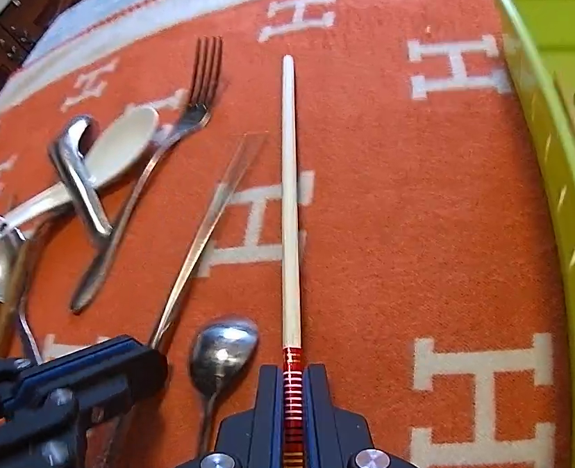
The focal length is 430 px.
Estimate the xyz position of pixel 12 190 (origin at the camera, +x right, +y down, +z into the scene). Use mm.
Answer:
(-203, -36, 269)

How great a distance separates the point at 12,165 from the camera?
28.9 cm

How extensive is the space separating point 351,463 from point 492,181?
0.377ft

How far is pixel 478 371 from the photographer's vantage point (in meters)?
0.116

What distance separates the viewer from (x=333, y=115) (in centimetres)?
18.6

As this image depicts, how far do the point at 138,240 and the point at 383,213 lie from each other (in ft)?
0.366

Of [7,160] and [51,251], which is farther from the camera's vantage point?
[7,160]

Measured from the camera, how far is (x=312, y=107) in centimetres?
19.3

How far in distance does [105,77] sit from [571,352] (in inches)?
12.97

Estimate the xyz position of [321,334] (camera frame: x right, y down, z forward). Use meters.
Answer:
(0.012, 0.034, 0.140)

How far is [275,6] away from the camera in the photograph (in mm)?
252

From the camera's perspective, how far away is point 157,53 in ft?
0.902

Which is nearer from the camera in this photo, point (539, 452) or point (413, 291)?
point (539, 452)

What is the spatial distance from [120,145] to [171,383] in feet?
0.444

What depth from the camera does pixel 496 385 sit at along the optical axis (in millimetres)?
112

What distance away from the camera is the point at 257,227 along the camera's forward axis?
6.69 inches

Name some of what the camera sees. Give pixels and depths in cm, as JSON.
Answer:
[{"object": "cream chopstick", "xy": [289, 188], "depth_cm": 16.9}, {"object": "lime green tray", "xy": [548, 28], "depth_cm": 15.4}]

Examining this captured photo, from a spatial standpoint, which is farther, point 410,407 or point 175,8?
point 175,8
